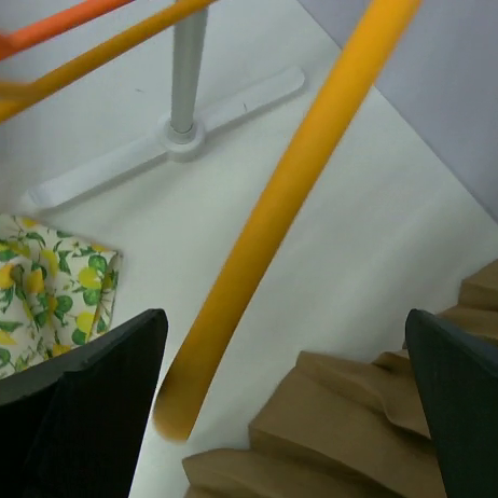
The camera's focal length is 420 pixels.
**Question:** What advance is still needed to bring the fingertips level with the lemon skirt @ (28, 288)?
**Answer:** 6.4 inches or so.

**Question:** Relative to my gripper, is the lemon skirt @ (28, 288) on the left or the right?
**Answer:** The answer is left.

